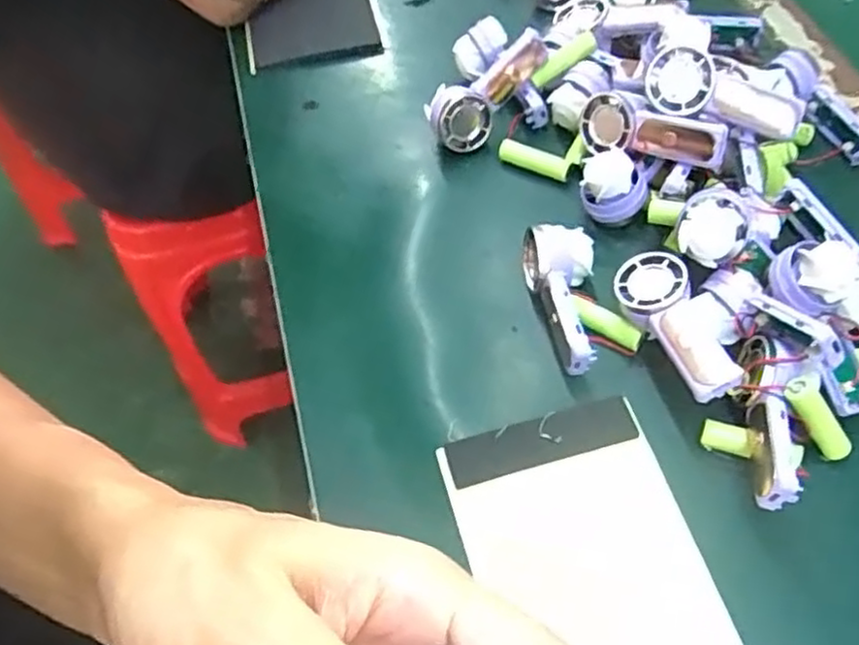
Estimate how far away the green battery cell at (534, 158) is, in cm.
48.2
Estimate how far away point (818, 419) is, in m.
0.36
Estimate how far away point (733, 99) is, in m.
0.41
